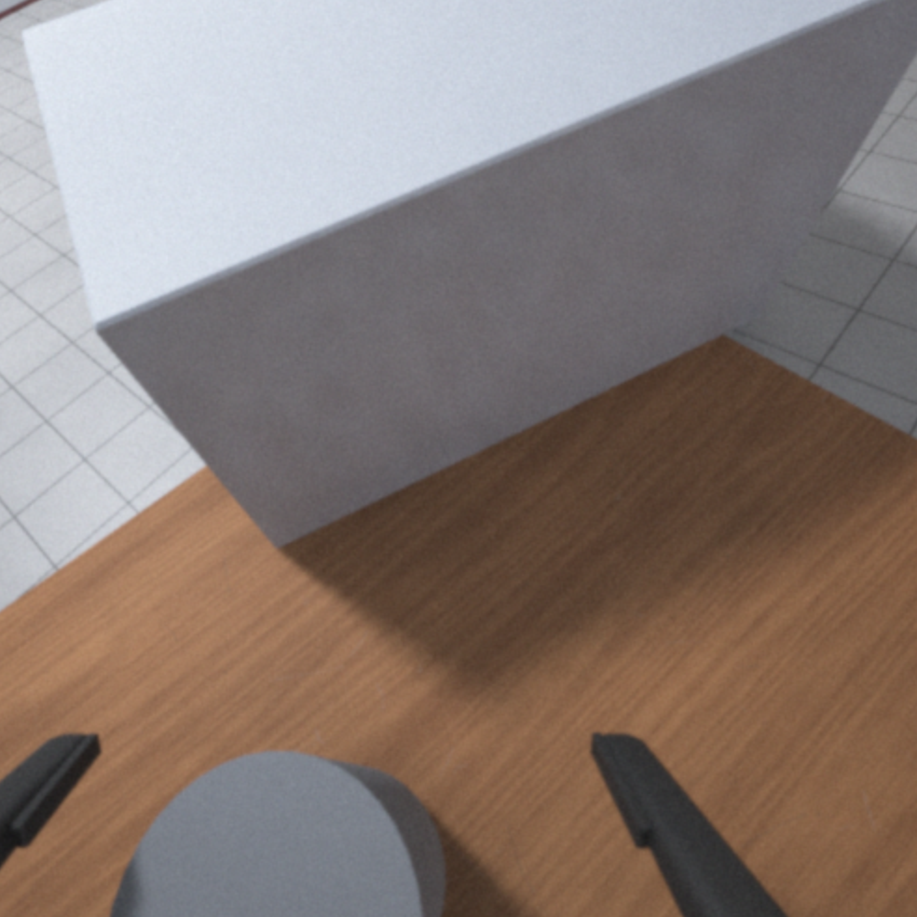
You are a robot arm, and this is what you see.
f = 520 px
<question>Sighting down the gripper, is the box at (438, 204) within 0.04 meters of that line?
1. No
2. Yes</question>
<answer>1.</answer>
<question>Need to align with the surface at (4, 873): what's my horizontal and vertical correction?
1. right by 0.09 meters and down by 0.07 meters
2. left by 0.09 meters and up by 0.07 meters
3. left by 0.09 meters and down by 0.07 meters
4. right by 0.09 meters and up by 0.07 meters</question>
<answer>3.</answer>
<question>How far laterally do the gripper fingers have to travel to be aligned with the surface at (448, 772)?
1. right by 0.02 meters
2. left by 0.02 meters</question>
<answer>1.</answer>
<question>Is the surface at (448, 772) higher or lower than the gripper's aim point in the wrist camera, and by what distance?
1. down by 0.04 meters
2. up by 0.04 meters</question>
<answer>1.</answer>
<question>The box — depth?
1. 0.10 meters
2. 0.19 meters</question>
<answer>1.</answer>
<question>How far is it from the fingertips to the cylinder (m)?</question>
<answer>0.02 meters</answer>
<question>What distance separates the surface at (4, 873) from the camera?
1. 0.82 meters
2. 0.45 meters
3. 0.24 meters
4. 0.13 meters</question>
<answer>4.</answer>
